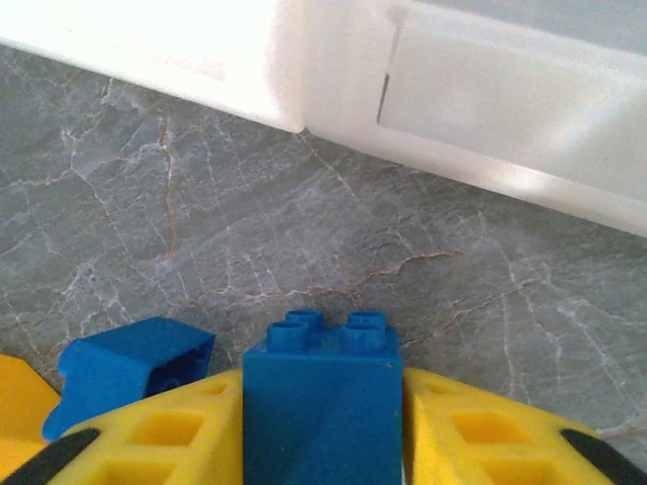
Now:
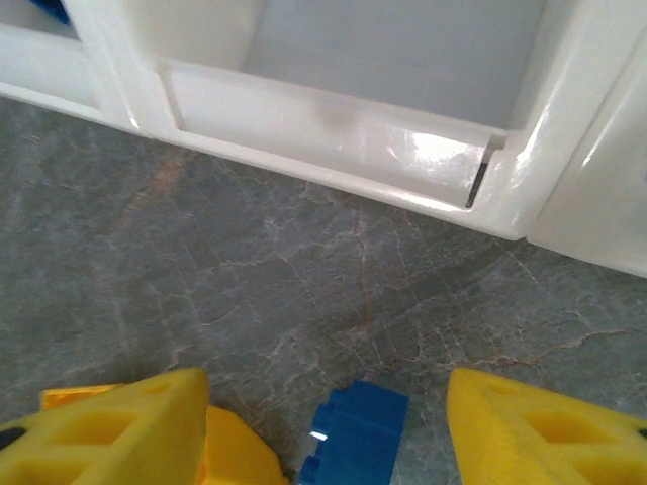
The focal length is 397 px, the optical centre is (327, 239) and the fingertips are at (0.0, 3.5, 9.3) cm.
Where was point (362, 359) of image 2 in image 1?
[166, 293]
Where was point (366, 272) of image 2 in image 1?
[172, 190]
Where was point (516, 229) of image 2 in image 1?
[282, 110]
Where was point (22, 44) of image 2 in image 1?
out of view
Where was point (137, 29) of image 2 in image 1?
out of view
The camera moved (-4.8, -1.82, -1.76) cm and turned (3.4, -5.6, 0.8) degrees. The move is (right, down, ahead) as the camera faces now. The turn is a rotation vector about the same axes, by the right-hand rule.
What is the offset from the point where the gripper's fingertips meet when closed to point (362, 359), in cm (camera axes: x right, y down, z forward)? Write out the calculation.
Same point in image 1: (166, 293)
Lens distortion: small
With the camera's turn undone = (166, 293) rotated by (-3.4, 5.6, -0.8) degrees = (209, 317)
Parallax in x = 209 - 362 = -153 px
Pixels from centre = 209 - 327 = -118 px
Depth = (focal length · move right - pixels from centre · move ahead) / parallax = (397 · (-4.8) - (-118) · (-1.76)) / (-153) = (-1905.6 - 207.68) / (-153) = -2113.28 / (-153) = 13.8 cm
Right of the camera = (x - centre x) · depth / focal length = (362 - 327) · 13.8 / 397 = 1.2 cm
Down from the camera = (y - centre y) · depth / focal length = (359 - 239) · 13.8 / 397 = 4.2 cm
Offset = (right, down, depth) - fingertips = (1.2, 4.2, 13.8) - (0.0, 3.5, 9.3) = (1.2, 0.7, 4.5) cm
Would the fingertips close on that exact spot? no
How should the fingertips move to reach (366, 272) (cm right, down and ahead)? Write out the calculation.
Same point in image 1: (172, 190)
Lens distortion: small
With the camera's turn undone = (172, 190) rotated by (-3.4, 5.6, -0.8) degrees = (215, 217)
Parallax in x = 215 - 366 = -151 px
Pixels from centre = 215 - 327 = -112 px
Depth = (focal length · move right - pixels from centre · move ahead) / parallax = (397 · (-4.8) - (-112) · (-1.76)) / (-151) = (-1905.6 - 197.12) / (-151) = -2102.72 / (-151) = 13.9 cm
Right of the camera = (x - centre x) · depth / focal length = (366 - 327) · 13.9 / 397 = 1.4 cm
Down from the camera = (y - centre y) · depth / focal length = (272 - 239) · 13.9 / 397 = 1.2 cm
Offset = (right, down, depth) - fingertips = (1.4, 1.2, 13.9) - (0.0, 3.5, 9.3) = (1.4, -2.3, 4.6) cm
Would the fingertips close on that exact spot? no
